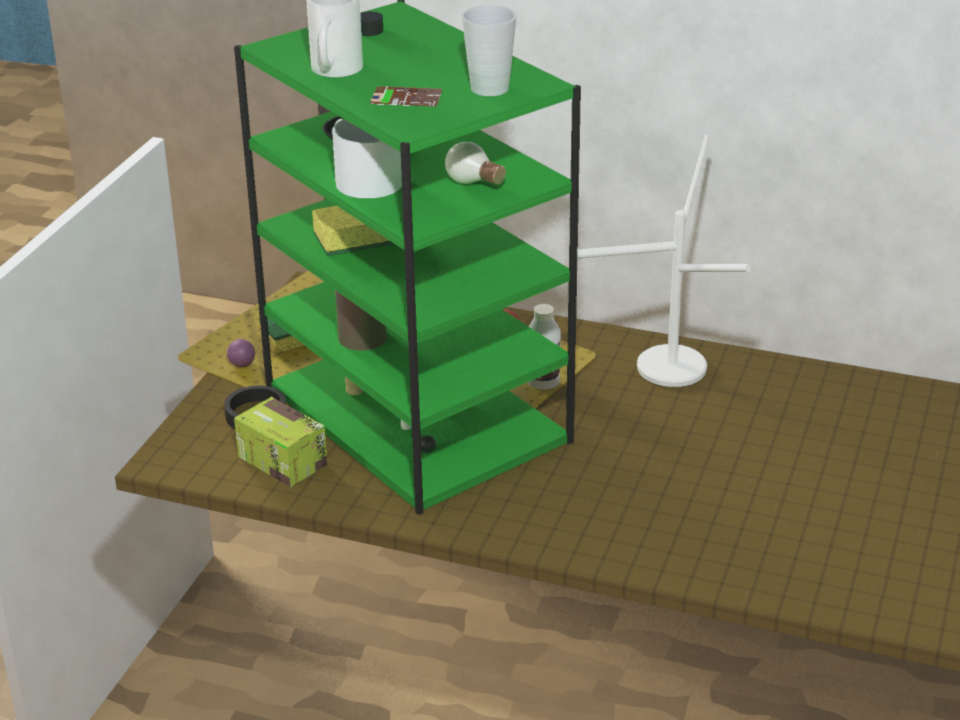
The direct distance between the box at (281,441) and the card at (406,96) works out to 0.5 metres.
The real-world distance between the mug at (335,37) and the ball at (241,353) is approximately 0.6 metres.
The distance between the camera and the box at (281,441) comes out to 2.4 metres.
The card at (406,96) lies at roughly 2.2 metres from the camera.
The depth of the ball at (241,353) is 2.7 metres.
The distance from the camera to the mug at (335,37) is 2.2 metres.
